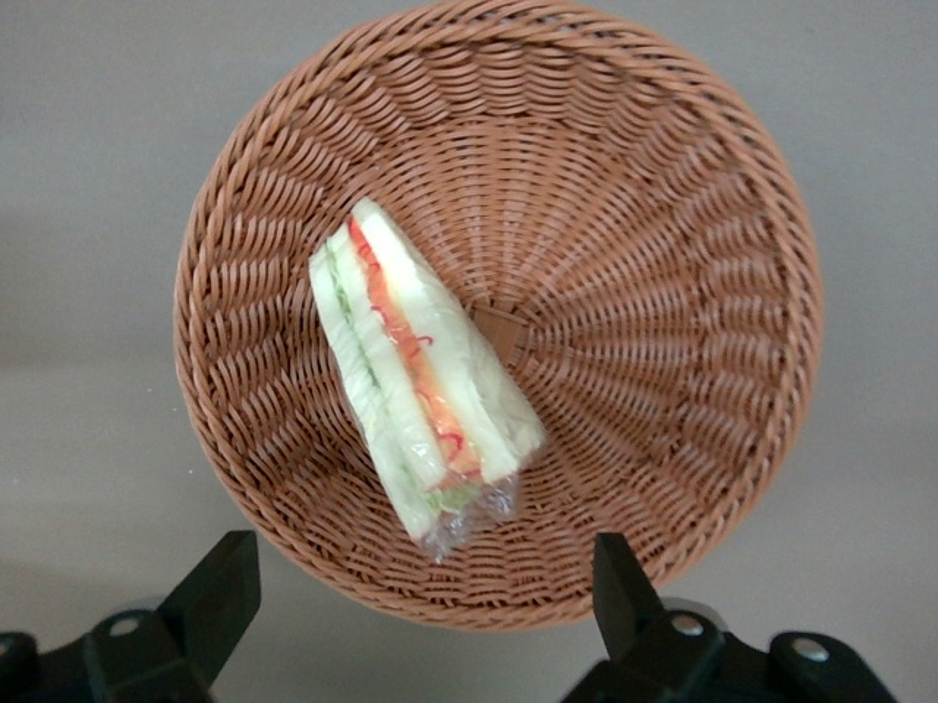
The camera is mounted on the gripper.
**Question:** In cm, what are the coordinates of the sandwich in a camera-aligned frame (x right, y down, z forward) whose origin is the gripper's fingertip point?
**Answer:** [-0.8, -4.1, 4.5]

